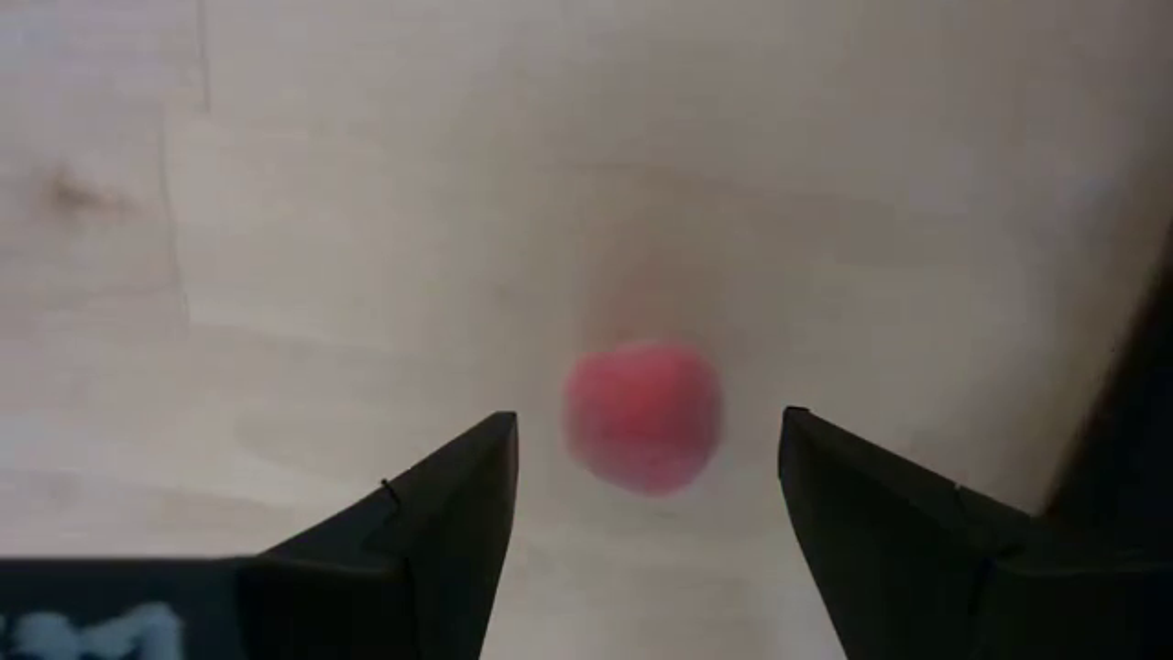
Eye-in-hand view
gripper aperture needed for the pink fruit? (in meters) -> 0.037 meters
